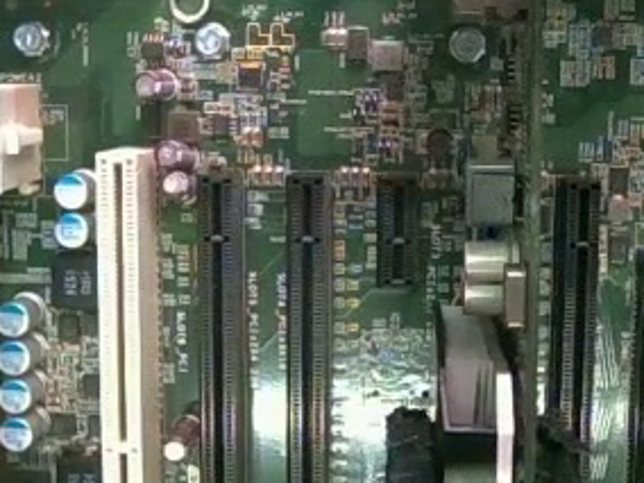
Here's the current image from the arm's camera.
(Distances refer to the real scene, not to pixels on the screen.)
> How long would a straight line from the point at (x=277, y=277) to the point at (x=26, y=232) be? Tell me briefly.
About 60 millimeters apart.
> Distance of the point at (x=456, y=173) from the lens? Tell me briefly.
Close to 204 millimeters.
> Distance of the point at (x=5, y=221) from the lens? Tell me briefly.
Close to 220 millimeters.
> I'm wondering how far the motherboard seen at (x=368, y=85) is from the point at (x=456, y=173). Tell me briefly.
Around 29 millimeters, point to point.
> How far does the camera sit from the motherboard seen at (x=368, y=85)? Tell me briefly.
Roughly 204 millimeters from the viewpoint.
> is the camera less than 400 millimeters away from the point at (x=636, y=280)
Yep.
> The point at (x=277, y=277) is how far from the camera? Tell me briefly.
214 millimeters or so.
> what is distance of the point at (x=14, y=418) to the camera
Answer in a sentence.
I'd say 221 millimeters.
